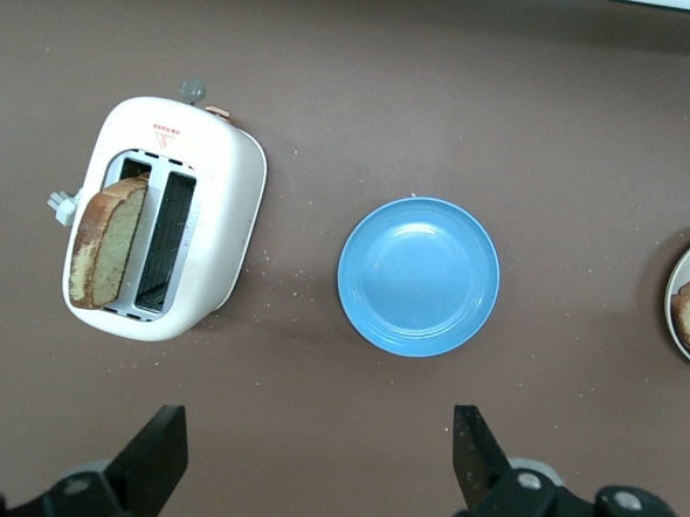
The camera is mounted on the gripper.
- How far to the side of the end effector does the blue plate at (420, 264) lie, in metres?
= 0.10 to the right
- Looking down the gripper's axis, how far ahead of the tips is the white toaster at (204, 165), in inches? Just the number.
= 10
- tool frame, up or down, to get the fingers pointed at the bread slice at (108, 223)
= up
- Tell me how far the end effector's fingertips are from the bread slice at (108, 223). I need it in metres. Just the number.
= 0.26
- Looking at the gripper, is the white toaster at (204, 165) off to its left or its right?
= left
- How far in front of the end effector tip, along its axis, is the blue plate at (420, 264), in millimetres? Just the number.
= 407
